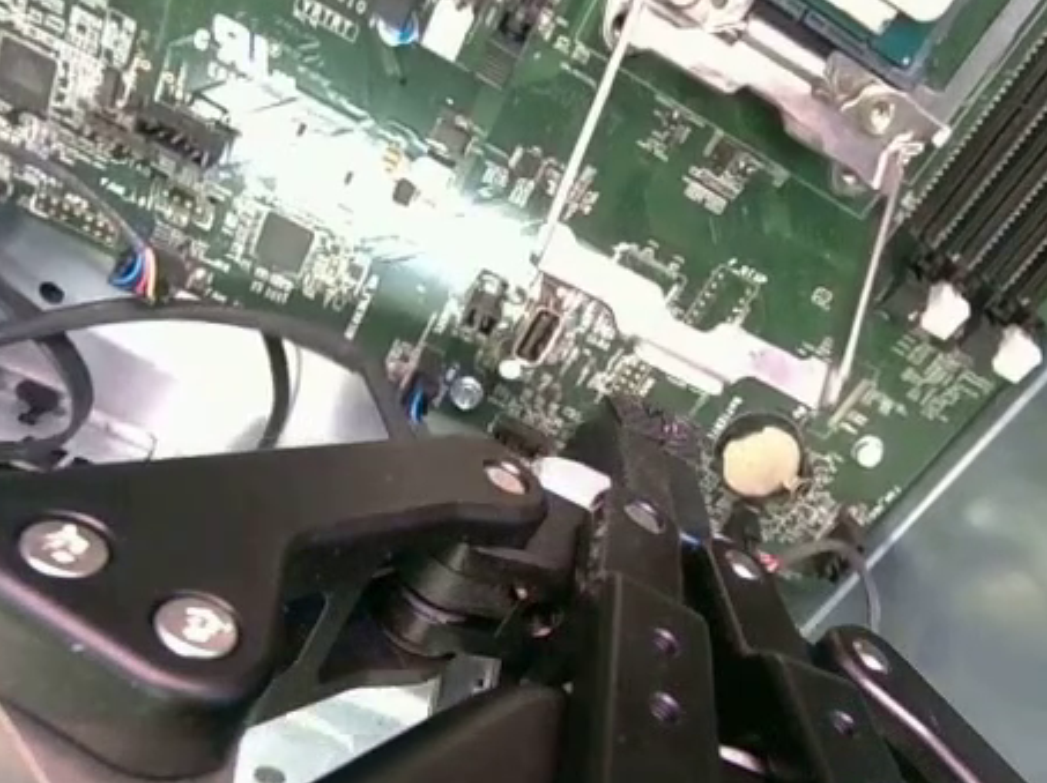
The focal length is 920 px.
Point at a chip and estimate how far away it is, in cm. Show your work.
Position in the image: (24, 75)
Edge pixels: (15, 106), (30, 46)
Size in the image = sqrt((30 - 15)^2 + (106 - 46)^2) = 62 px
True size ≈ 1.3 cm
Distance = focal length * true size / size in the image = 920 * 1.3 / 62 = 19.3 cm
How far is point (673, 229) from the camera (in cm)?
20.0
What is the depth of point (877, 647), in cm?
12.2
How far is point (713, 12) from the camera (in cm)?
17.0
